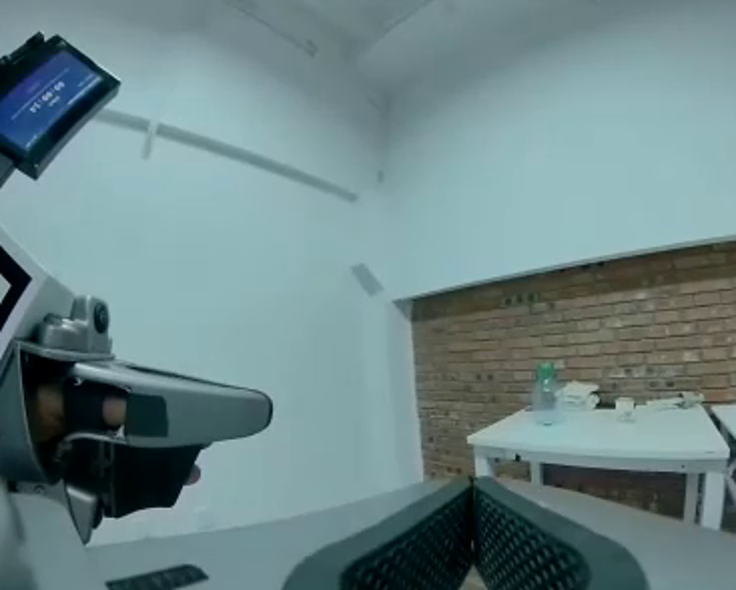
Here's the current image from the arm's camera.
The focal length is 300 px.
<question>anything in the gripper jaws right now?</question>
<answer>No, the jaws at the bottom of the view look empty.</answer>
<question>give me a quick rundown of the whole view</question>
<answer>The camera looks toward the corner of a room with plain white walls and a section of exposed brick on the right. A white table by the brick holds a clear bottle with a green top and a few pale items. On the left there's a grey handheld device with a hand in it and a small lit screen above, and dark textured gripper fingers show at the bottom.</answer>
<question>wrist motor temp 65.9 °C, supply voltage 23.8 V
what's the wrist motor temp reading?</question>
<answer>65.9 °C</answer>
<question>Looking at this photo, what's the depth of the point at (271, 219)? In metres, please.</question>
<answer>1.42m.</answer>
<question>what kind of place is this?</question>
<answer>Indoor room with white and brick walls</answer>
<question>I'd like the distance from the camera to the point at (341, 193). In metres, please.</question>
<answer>1.53m.</answer>
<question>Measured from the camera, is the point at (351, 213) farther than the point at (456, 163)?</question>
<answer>Yes.</answer>
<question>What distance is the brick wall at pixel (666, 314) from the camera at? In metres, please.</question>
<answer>0.65m.</answer>
